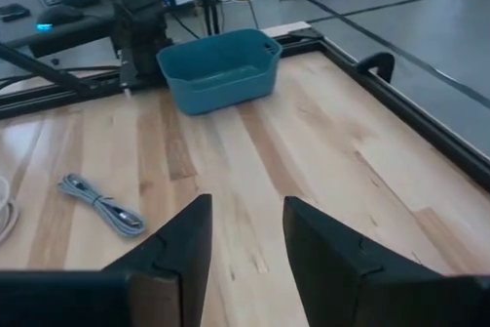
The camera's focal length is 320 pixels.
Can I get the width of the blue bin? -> The blue bin is approximately 7.4 inches in width.
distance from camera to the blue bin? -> The blue bin sits 25.1 inches from the camera.
